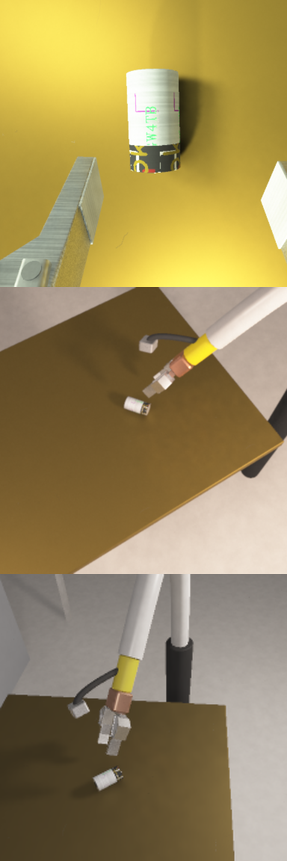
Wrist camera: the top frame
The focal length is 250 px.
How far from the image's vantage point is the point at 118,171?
0.20 m

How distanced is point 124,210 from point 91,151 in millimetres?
57

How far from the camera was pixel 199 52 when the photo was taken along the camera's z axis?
0.522 ft

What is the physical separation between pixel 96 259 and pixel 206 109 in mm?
164

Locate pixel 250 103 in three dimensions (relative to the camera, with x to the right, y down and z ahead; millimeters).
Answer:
(64, -24, 146)

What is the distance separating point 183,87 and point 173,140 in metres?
0.04

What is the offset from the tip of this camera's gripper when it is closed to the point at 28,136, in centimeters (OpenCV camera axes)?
(-13.1, -2.2, 15.7)

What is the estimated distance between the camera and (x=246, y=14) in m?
0.14

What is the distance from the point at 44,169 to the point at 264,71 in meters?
0.21

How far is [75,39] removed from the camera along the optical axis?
0.21 metres

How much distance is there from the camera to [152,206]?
0.19 m

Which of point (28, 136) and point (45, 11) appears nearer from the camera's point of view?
point (45, 11)

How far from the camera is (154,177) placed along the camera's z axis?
187mm

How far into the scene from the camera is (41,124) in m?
0.25

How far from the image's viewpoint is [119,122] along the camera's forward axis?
7.80 inches

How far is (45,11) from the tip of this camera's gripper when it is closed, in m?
0.21

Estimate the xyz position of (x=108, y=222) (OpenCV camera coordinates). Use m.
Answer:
(-0.029, 0.067, 0.215)

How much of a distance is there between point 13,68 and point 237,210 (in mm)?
247

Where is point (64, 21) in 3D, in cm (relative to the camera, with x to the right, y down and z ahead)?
(-6.7, -10.3, 21.8)

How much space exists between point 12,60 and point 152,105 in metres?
0.19

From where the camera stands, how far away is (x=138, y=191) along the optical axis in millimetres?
196
